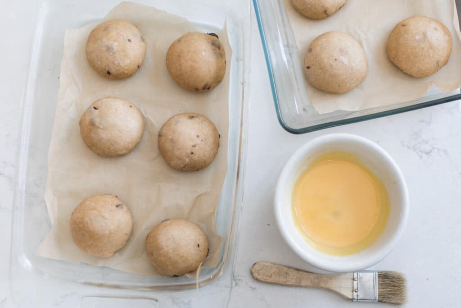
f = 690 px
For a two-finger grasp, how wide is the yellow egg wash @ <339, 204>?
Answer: It's about 9.0 cm across.
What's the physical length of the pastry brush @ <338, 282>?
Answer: close to 15.4 cm
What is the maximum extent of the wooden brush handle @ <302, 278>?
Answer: Estimated 10.2 cm.
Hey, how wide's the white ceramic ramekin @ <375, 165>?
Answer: 12.5 cm
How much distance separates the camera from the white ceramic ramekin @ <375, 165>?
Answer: 63.5 cm from the camera.
